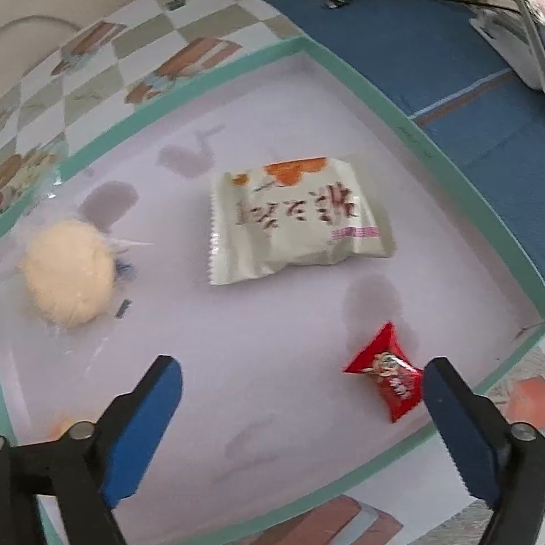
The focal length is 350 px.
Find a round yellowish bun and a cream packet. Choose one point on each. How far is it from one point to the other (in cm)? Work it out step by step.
Round yellowish bun: pixel (68, 278), depth ≈ 14.6 cm
Cream packet: pixel (296, 219), depth ≈ 15.9 cm
Difference across the image ≈ 11.8 cm
Depth difference = 15.9 − 14.6 = 1.3 cm
Straight-line distance = √(difference across the image² + depth difference²) = √(11.8² + 1.3²) = 11.9 cm
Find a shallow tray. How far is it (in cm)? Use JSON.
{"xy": [406, 128], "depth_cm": 17.0}
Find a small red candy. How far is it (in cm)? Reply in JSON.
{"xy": [387, 374], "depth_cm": 13.4}
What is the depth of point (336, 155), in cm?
19.3
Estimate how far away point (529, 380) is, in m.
0.141
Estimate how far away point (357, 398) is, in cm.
14.8
